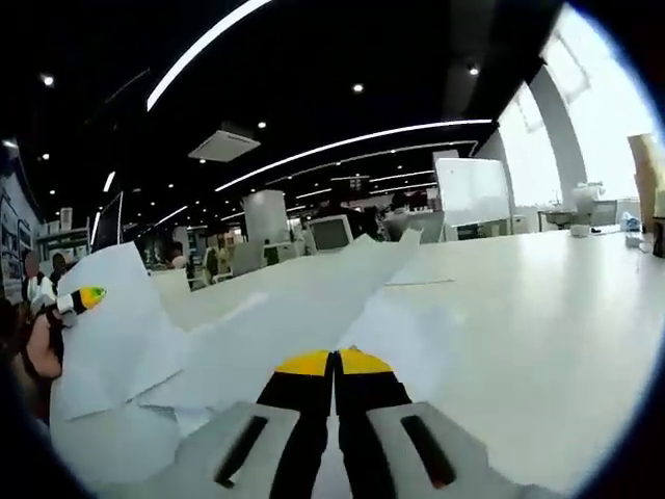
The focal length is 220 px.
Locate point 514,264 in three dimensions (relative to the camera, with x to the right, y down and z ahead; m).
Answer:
(0.408, 0.027, 0.365)

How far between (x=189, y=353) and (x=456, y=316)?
0.343 meters

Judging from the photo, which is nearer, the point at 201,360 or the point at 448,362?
the point at 448,362

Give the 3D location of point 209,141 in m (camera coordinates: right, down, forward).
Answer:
(-1.815, -1.624, 2.526)

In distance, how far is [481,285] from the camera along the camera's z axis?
1.020 ft

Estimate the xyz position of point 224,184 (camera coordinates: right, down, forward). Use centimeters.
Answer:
(-270.6, -170.4, 479.7)

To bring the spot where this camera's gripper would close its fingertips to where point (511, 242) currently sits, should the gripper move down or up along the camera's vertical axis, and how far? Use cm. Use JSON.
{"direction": "up", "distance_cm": 9.2}

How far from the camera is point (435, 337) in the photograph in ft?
0.655

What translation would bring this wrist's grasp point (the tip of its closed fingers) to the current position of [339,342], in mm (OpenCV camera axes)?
(-5, 45, 103)

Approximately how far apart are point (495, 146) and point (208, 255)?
5.643 metres

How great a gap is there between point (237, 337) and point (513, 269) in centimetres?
51.9

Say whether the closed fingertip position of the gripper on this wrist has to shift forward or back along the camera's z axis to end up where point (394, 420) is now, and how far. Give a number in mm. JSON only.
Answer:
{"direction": "back", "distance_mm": 69}

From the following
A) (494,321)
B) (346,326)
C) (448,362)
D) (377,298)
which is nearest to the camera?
(448,362)

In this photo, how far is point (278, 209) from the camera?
561.5 centimetres

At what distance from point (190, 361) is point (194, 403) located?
0.284ft

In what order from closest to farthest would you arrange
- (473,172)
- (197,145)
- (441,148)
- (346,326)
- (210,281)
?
1. (346,326)
2. (473,172)
3. (210,281)
4. (197,145)
5. (441,148)

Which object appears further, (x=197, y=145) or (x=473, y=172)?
(x=197, y=145)

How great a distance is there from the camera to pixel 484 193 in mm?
1638

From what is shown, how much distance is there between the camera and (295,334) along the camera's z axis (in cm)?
26.5

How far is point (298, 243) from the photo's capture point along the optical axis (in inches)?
144.21

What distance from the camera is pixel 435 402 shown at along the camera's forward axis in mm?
112

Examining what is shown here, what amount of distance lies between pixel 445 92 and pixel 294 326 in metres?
3.784

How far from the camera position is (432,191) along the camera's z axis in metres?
5.093

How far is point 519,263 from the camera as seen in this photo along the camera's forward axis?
14.47 inches

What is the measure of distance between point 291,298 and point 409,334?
270 mm

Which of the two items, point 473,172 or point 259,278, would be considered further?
point 473,172

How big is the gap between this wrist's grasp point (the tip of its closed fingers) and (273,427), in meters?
0.078
